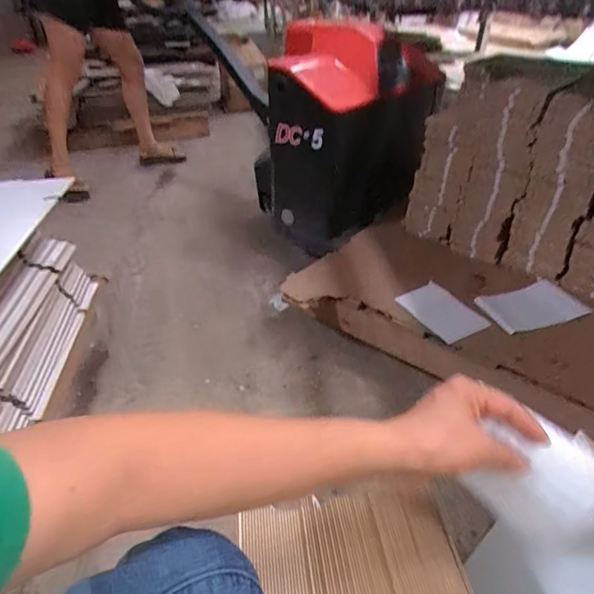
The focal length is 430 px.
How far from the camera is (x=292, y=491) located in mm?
302

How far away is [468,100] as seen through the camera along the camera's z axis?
3.862 feet

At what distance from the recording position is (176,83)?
247.9 centimetres

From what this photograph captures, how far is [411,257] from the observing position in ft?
4.175

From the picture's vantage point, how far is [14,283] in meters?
0.992

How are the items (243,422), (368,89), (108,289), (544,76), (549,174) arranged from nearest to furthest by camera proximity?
(243,422) < (544,76) < (549,174) < (368,89) < (108,289)

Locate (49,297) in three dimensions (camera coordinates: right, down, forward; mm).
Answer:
(-606, 2, 1054)

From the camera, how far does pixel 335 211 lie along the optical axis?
1.403 m

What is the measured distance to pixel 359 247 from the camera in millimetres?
1284

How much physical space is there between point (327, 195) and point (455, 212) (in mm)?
418

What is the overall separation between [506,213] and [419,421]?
88.4 centimetres

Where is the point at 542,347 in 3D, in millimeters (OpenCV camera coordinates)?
(505, 104, 887)

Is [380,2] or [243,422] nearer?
[243,422]

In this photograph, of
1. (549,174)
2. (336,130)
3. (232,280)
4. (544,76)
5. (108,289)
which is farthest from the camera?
(232,280)

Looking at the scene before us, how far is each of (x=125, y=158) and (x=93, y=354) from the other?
179.4 centimetres

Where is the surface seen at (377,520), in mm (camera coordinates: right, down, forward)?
(82, 228, 440)

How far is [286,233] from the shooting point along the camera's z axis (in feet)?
4.941

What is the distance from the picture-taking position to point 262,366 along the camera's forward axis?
1169 millimetres

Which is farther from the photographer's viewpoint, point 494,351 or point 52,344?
point 52,344

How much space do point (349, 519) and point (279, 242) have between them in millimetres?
1172

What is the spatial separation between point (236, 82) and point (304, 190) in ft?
4.862

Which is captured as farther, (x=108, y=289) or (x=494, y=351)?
(x=108, y=289)

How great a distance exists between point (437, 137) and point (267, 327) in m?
0.676
